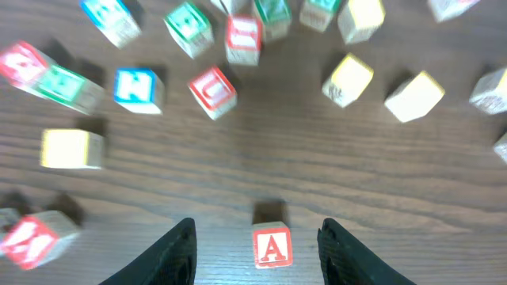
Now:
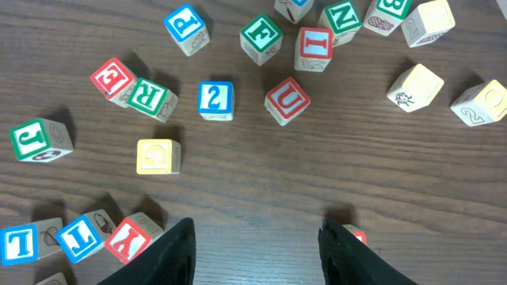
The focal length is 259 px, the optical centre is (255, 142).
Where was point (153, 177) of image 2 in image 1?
[70, 172]
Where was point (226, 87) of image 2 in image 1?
[147, 76]
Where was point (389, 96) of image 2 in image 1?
[323, 90]
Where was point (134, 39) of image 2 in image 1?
[58, 27]
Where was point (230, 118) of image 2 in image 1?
[157, 110]
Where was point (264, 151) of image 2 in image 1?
[194, 145]
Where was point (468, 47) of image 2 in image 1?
[402, 45]
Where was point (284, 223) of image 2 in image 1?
[212, 221]
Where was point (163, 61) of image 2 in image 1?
[89, 50]
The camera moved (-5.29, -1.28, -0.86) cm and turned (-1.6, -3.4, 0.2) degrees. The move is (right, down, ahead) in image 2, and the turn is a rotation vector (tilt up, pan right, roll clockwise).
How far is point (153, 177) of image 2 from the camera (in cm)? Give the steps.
Match in image 1: (70, 172)
Lens distortion: small
Corrected for the turn = (70, 172) rotated by (1.6, 3.4, -0.2) degrees = (93, 164)
Disparity in x = 93 - 153 = -60 px
Pixels from centre = 93 - 255 = -162 px
Depth = (focal length * move right - pixels from centre * move ahead) / disparity = (259 * (-5.29) - (-162) * (-0.86)) / (-60) = (-1370.11 - 139.32) / (-60) = -1509.43 / (-60) = 25.2 cm
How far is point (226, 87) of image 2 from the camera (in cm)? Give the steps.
Match in image 1: (147, 76)
Lens distortion: small
Corrected for the turn = (147, 76) rotated by (1.6, 3.4, -0.2) degrees = (164, 70)
Disparity in x = 164 - 226 = -62 px
Pixels from centre = 164 - 255 = -91 px
Depth = (focal length * move right - pixels from centre * move ahead) / disparity = (259 * (-5.29) - (-91) * (-0.86)) / (-62) = (-1370.11 - 78.26) / (-62) = -1448.37 / (-62) = 23.4 cm
